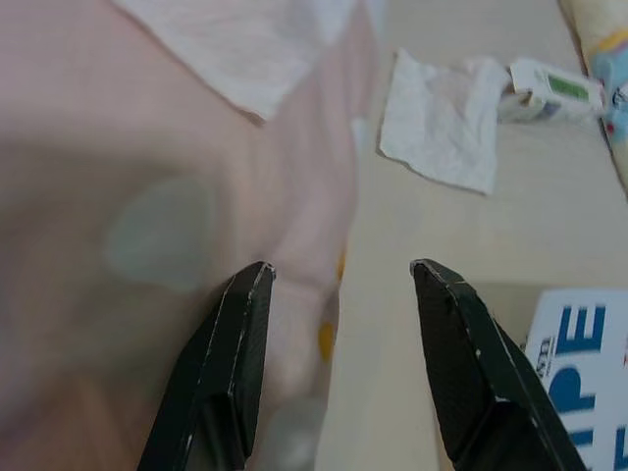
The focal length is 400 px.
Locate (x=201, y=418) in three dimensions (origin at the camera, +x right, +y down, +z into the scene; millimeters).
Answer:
(-19, 30, 64)

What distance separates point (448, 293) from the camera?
87 millimetres

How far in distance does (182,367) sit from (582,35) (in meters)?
0.467

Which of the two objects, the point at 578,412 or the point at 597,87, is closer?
the point at 578,412

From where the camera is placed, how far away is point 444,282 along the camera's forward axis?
91mm

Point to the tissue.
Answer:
[442,123]

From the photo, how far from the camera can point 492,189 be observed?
0.258 m

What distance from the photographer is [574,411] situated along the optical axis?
177 millimetres

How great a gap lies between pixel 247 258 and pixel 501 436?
0.070 metres

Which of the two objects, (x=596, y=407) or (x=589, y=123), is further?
(x=589, y=123)

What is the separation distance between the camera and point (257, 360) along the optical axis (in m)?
0.095

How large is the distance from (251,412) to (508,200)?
0.235 metres

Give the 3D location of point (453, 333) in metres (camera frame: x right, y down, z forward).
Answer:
(0.028, 0.020, 0.082)

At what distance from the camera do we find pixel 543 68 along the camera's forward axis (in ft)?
0.931

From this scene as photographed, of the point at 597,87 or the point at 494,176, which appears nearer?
the point at 494,176

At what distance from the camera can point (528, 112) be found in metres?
0.302

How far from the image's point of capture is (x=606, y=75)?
0.353m

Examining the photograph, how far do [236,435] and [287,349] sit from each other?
6.0cm
